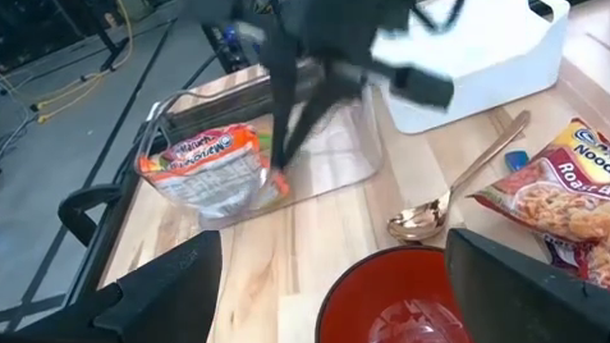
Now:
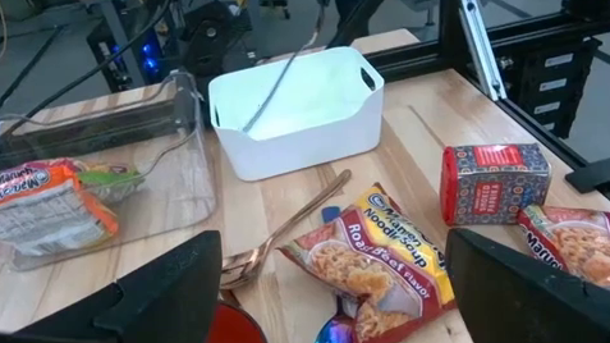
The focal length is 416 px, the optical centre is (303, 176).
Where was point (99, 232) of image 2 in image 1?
[273, 193]
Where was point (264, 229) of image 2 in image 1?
[441, 180]
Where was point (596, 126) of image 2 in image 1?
out of view
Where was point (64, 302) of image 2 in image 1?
[253, 258]
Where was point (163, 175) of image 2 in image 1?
[319, 136]
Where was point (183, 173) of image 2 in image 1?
[345, 130]
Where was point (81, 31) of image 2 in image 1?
[190, 21]
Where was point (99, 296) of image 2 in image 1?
on the gripper
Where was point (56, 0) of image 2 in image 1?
out of view
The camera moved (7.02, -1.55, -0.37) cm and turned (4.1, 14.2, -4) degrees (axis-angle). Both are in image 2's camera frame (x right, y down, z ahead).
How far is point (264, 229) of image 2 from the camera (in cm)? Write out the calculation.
Same point in image 1: (441, 180)
Lens distortion: small
Corrected for the turn = (441, 180) rotated by (-4.1, -14.2, 4) degrees = (332, 215)
Shift in x = 332 - 264 = 68 px
Pixels from centre = 332 - 303 = 29 px
Depth = (focal length * move right - pixels from centre * move ahead) / shift = (416 * 7.02 - 29 * (-0.37)) / 68 = (2920.32 - (-10.73)) / 68 = 2931.05 / 68 = 43.1 cm
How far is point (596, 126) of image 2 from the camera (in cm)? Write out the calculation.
Same point in image 1: out of view, so can't triangulate
Depth: about 185.1 cm
